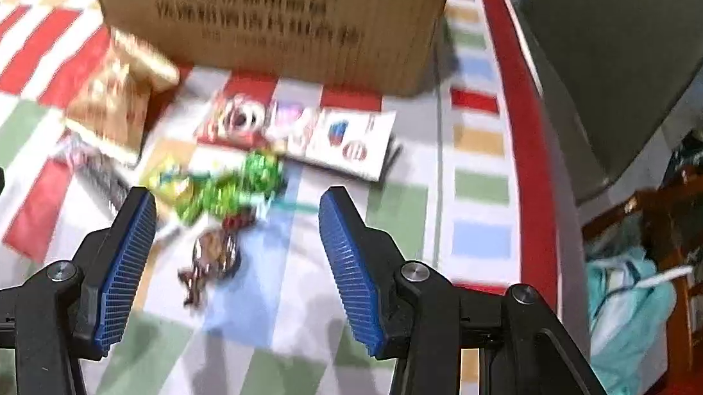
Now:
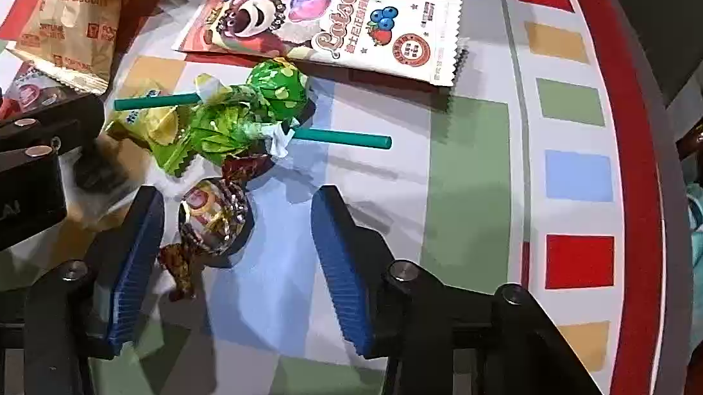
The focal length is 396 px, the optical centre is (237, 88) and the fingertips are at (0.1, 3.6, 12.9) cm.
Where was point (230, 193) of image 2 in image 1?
[228, 237]
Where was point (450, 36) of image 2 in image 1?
[382, 143]
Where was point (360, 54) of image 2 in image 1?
[320, 152]
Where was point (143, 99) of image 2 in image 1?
[168, 171]
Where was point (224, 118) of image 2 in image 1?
[226, 191]
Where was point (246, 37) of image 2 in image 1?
[242, 133]
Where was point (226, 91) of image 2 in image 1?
[229, 173]
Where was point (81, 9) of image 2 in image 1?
[122, 99]
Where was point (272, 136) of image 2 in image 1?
[257, 204]
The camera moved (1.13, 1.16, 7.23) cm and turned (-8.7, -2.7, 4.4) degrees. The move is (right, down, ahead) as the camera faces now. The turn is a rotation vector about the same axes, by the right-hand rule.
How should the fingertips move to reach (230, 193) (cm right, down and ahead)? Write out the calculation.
Match in image 1: (228, 237)
Lens distortion: small
Without the rotation = (228, 237) rotated by (8.7, 2.7, -4.4) degrees = (255, 171)
Shift in x = 255 − 230 = 25 px
Pixels from centre = 255 − 237 = 18 px
Depth = (focal length × move right − pixels from centre × move ahead) ÷ shift = (396 × 1.13 − 18 × 7.23) ÷ 25 = (447.48 − 130.14) ÷ 25 = 317.34 ÷ 25 = 12.7 cm
Right of the camera = (x − centre x) × depth ÷ focal length = (230 − 237) × 12.7 ÷ 396 = -0.2 cm
Down from the camera = (y − centre y) × depth ÷ focal length = (193 − 88) × 12.7 ÷ 396 = 3.4 cm
Offset = (right, down, depth) − fingertips = (-0.2, 3.4, 12.7) − (0.1, 3.6, 12.9) = (-0.3, -0.2, -0.2) cm
Between the fingers? yes
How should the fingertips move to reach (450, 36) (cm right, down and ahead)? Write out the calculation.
Match in image 1: (382, 143)
Lens distortion: too large to triangulate
Estimated depth ≈ 12.8 cm
Right of the camera ≈ 7.7 cm
Down from the camera ≈ -1.9 cm
Offset = (right, down, depth) − fingertips = (7.7, -1.9, 12.8) − (0.1, 3.6, 12.9) = (7.6, -5.5, -0.1) cm
Between the fingers? no
